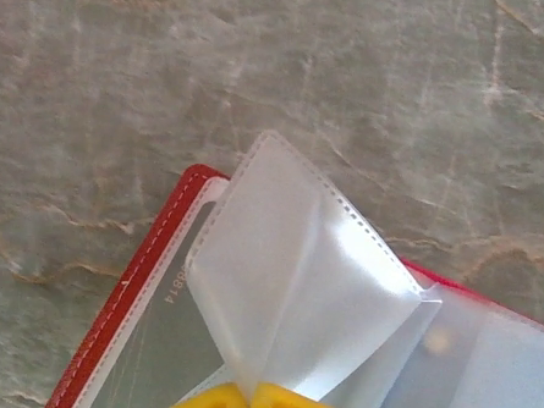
What's the distance to the open card holder at <102, 342> from the camera position? Reply in plain English. -> About 12.9 cm.
Say which is more distant from the camera: the spot at pixel <204, 192> or the spot at pixel <294, 357>. Reply in plain English. -> Probably the spot at pixel <204, 192>.
What depth does the camera see the spot at pixel <117, 345> at? Reply in plain English. -> 12.9 cm from the camera.
Give me the direct distance from the open card holder at <102, 342> to the spot at pixel <301, 341>. Reply in plain English. -> Looks like 5.8 cm.
Between the spot at pixel <10, 136> and the spot at pixel <527, 297>, which is further from where the shot was taken? Reply in plain English. -> The spot at pixel <10, 136> is deeper.
Taking 6 cm as the threshold, is the spot at pixel <301, 341> beyond it from the camera? Reply YES or NO. -> YES
